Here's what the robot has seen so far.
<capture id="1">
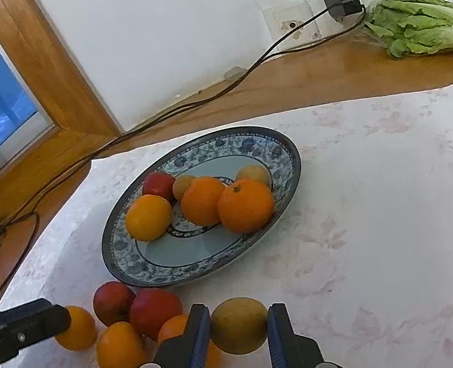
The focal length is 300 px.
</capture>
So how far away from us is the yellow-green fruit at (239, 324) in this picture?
4.4 inches.
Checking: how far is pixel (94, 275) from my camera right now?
9.5 inches.
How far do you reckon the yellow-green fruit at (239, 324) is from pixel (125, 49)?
20.1 inches.
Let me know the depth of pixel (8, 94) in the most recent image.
26.5 inches.
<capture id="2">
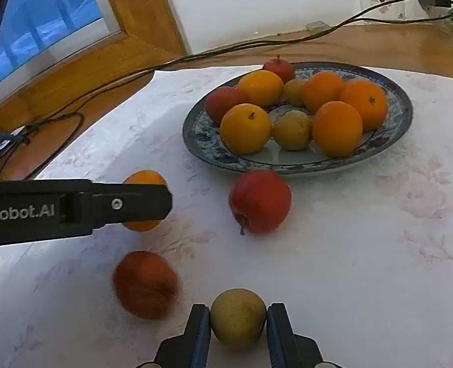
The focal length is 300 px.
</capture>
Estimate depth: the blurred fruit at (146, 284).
4.9 inches.
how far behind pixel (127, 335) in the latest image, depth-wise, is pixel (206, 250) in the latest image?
1.1 inches.
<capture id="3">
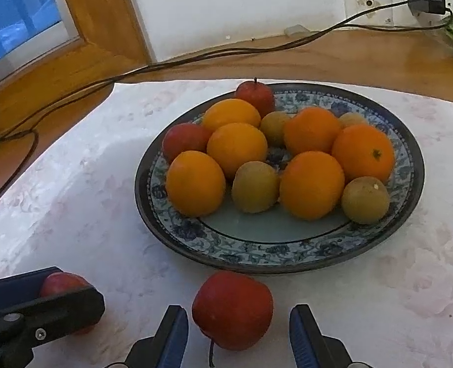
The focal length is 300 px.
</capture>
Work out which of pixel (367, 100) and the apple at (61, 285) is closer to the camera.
The apple at (61, 285).
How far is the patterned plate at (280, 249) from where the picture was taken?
5.5 inches.
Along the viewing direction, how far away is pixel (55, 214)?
8.5 inches.
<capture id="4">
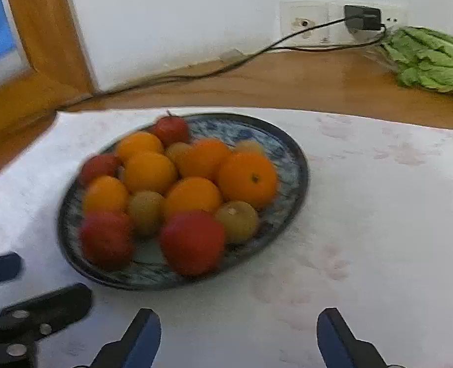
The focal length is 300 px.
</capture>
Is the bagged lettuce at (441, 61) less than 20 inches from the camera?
Yes.
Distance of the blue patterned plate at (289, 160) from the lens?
8.1 inches.
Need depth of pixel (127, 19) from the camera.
16.9 inches.
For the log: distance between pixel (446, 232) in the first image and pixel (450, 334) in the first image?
2.4 inches.
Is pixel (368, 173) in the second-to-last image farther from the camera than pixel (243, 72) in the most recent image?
No.
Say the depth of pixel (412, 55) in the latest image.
14.1 inches.
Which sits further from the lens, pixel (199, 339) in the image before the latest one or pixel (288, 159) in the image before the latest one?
Pixel (288, 159) in the image before the latest one.
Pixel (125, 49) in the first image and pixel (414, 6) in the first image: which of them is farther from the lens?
Pixel (125, 49) in the first image.
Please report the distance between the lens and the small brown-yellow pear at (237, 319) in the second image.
4.1 inches.
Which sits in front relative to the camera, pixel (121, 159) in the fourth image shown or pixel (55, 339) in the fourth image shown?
Pixel (55, 339) in the fourth image shown.
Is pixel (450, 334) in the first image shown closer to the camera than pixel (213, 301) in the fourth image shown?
Yes.
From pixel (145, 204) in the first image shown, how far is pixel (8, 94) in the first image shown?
30.2 inches.
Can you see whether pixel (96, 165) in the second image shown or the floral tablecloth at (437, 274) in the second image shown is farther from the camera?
Pixel (96, 165) in the second image shown.
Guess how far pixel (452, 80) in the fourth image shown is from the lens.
12.5 inches.
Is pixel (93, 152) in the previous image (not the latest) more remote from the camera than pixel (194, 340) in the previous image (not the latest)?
Yes.
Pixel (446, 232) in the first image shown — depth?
5.4 inches.
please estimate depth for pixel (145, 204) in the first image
8.9 inches.
